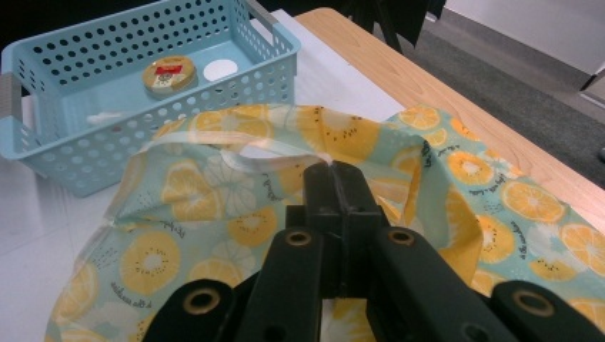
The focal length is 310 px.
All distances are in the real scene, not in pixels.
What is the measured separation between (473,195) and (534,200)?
0.178 ft

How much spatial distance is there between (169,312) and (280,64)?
312 millimetres

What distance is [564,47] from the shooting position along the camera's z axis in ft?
4.177

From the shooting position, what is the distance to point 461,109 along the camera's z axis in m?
0.404

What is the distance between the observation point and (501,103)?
1.273 metres

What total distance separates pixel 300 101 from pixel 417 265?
357mm

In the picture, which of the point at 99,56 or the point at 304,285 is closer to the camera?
the point at 304,285

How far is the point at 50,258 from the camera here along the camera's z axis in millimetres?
290

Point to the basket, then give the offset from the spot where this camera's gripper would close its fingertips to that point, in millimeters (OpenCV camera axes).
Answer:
(72, 164), offset (-225, -12, 177)

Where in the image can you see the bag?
(214, 235)

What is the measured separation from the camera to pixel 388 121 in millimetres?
361

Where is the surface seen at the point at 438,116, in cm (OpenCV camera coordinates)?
(16.2, -6.4, 36.6)

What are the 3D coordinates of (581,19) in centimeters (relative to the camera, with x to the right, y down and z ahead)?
(107.4, -58.2, 118.8)

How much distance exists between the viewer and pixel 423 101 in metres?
0.415

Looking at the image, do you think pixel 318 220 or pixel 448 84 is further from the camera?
pixel 448 84

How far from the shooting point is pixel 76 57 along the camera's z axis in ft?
1.330

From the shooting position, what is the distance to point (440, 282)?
5.7 cm

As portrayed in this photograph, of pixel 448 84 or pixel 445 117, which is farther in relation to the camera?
pixel 448 84

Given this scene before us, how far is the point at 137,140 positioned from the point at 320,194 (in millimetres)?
276
